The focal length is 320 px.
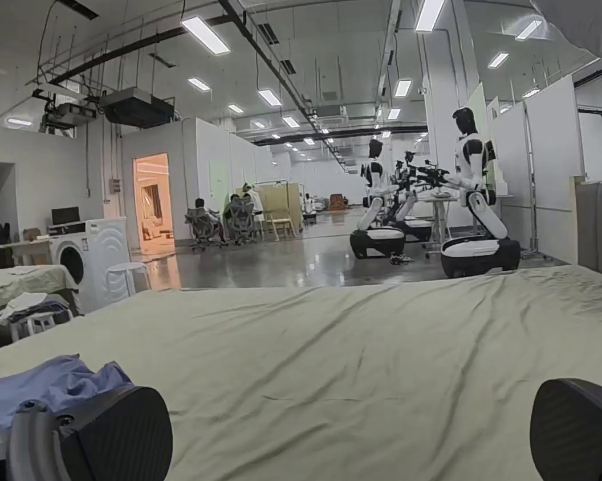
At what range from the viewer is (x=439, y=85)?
5764 millimetres

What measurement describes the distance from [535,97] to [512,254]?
1802 mm

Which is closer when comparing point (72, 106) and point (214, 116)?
point (72, 106)

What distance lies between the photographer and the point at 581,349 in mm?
463

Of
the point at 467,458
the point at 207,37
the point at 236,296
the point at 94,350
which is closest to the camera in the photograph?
the point at 467,458

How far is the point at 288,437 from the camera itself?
1.360 ft

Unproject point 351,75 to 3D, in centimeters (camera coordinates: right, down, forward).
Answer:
(138.1, -490.0, 872.5)

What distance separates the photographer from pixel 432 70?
18.872 ft

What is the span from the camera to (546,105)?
2.381 metres

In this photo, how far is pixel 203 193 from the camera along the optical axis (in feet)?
25.604

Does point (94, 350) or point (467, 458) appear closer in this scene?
point (467, 458)

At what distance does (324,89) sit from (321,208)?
3.722 meters

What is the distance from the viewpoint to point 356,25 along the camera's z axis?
266.93 inches

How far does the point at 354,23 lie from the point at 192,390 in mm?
8434

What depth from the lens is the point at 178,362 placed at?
2.272 ft

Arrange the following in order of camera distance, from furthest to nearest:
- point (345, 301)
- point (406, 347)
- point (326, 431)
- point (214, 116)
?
point (214, 116) > point (345, 301) > point (406, 347) > point (326, 431)

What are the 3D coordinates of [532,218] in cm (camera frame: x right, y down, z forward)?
(261.8, -24.9, 305.6)

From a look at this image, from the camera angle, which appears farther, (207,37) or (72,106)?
(72,106)

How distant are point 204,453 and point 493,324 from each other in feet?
2.262

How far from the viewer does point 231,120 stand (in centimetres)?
914.9

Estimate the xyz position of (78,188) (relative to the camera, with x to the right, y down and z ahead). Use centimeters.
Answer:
(-564.1, -124.5, 698.0)

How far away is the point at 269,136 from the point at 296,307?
340.48 inches

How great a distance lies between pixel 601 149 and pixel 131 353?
12999 millimetres
